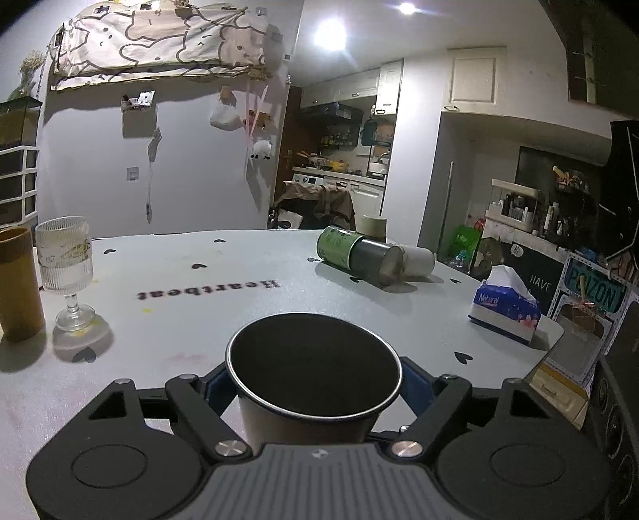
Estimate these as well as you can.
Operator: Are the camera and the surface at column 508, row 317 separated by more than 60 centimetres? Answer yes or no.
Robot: No.
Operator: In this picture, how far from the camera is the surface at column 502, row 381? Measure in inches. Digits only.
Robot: 11.8
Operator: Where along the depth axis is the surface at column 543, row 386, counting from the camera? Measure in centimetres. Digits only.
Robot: 121.1
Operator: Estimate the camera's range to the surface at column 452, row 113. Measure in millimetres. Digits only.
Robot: 1533
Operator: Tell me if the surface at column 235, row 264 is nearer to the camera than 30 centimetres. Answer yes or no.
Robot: No.
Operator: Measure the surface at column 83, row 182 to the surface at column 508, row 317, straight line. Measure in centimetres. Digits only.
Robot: 146.1
